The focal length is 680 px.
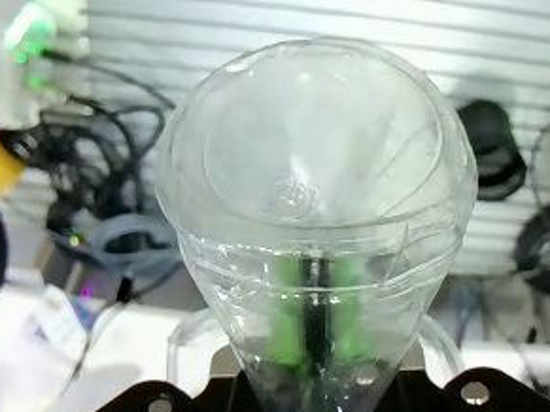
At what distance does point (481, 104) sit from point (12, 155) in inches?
23.73

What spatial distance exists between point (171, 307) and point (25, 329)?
0.724 feet

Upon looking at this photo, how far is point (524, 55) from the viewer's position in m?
0.760

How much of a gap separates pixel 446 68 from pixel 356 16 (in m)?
0.127

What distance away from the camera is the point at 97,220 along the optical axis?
3.039 feet

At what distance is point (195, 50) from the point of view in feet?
2.595

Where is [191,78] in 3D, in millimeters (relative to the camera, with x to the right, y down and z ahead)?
(-100, -151, 815)

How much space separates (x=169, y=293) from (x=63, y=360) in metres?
0.192

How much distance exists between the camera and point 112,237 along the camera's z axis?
92.5cm

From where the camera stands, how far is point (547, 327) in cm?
97.2

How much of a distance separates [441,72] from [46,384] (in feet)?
2.464

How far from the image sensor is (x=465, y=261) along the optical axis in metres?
0.969

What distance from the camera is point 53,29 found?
767 millimetres

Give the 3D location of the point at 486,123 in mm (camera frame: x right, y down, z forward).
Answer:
(247, -93, 781)

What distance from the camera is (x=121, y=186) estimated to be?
2.997 ft

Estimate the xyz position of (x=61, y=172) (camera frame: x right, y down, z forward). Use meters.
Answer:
(-0.284, -0.040, 0.893)

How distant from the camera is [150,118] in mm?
848

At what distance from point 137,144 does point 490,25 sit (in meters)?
0.456
